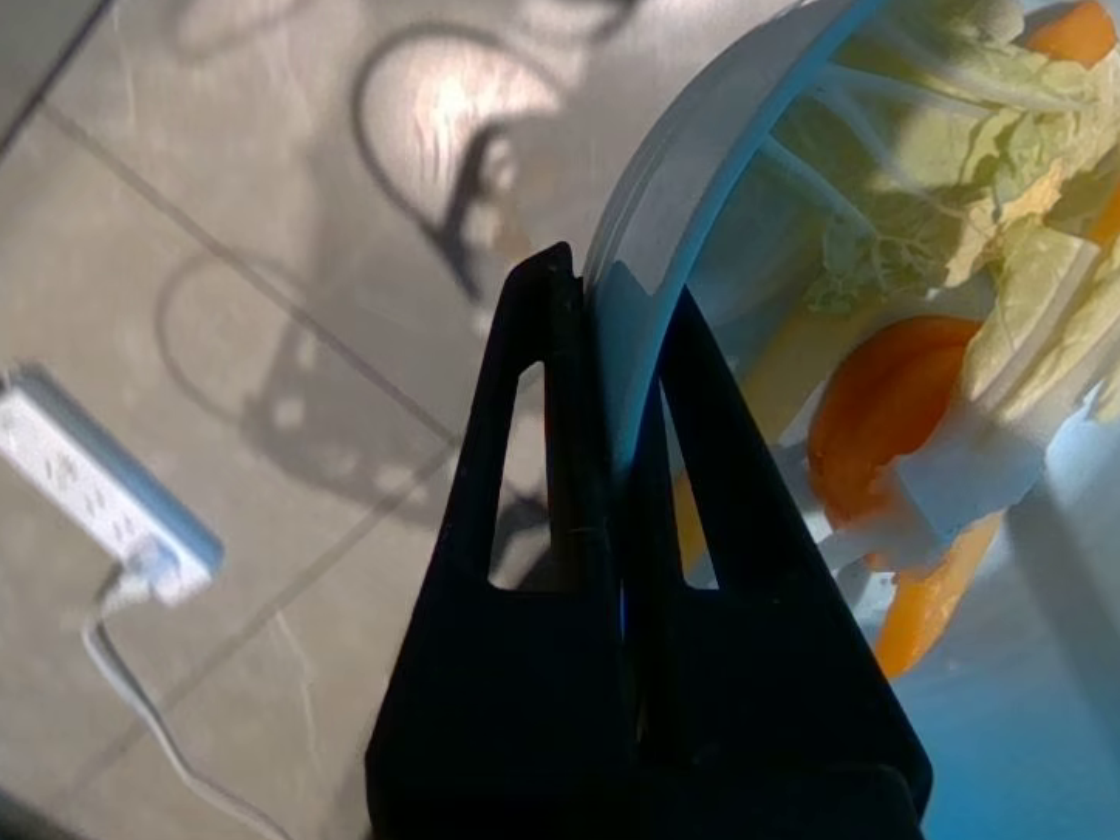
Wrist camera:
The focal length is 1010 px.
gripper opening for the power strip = 6 cm
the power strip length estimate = 21 cm
